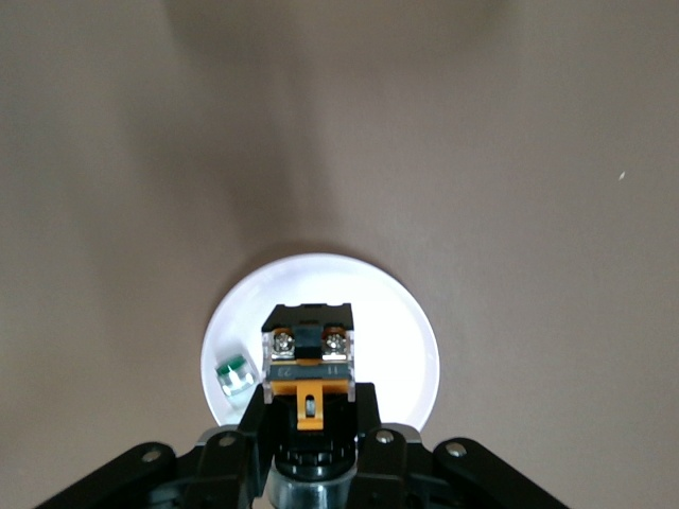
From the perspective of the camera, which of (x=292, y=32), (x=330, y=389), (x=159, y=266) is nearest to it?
(x=330, y=389)

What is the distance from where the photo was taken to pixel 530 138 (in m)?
0.309

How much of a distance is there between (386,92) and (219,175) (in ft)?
0.460

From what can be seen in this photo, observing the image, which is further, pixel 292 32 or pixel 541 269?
pixel 541 269

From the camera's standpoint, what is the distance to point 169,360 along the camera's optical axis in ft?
1.084

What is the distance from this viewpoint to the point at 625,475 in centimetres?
35.0

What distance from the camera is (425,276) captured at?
1.061 ft

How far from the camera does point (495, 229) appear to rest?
1.046 ft

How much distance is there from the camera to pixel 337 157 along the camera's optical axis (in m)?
0.310

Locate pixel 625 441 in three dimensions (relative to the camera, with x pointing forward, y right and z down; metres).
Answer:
(0.345, 0.240, 0.158)

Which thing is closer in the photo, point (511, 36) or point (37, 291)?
point (511, 36)

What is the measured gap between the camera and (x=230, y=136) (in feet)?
1.008

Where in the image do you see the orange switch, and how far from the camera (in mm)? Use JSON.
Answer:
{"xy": [308, 360], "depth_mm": 119}

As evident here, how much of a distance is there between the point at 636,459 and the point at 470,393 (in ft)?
0.516

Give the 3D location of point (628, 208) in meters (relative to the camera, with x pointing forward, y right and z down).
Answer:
(0.318, 0.224, -0.037)

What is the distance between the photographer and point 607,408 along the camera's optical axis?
13.42 inches

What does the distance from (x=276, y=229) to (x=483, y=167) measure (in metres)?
0.165

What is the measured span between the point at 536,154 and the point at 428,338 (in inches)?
6.43
